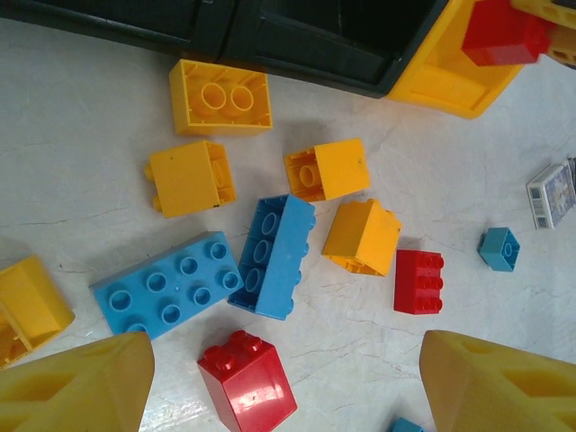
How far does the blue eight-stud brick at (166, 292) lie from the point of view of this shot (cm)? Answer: about 16 centimeters
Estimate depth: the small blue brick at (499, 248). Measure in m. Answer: about 0.33 meters
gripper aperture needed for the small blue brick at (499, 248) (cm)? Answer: about 4 centimeters
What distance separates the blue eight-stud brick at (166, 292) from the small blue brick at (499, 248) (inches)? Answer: about 12 inches
